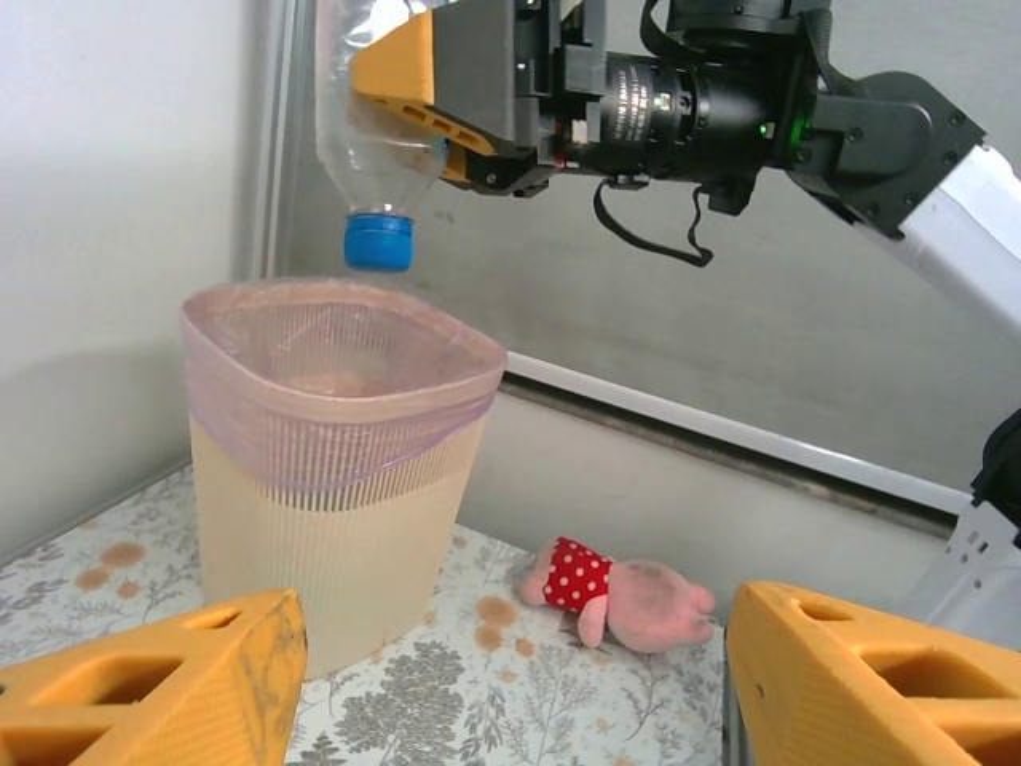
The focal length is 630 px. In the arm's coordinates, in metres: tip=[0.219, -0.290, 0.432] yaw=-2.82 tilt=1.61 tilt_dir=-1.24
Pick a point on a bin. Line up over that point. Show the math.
Bin: pixel (337, 481)
Going straight down, the gripper lands: below the image
Offset right in the image: about -0.096 m
Offset up in the image: about 0.332 m
Image right, in the arm's axes = (cos(yaw), sin(yaw)) = (cos(-2.82), sin(-2.82)) = (-0.949, -0.316)
Image up, in the arm's axes = (-sin(yaw), cos(yaw)) = (0.316, -0.949)
Move = offset right * image right + offset up * image up = -0.096 * (-0.949, -0.316) + 0.332 * (0.316, -0.949) = (0.196, -0.285) m
Goal = tip + move = (0.219, -0.290) + (0.196, -0.285) = (0.415, -0.575) m
Length of the move = sqrt(0.196^2 + (-0.285)^2) = 0.346 m
Already lined up (within 0.02 m)? 0.346 >= 0.02, so no
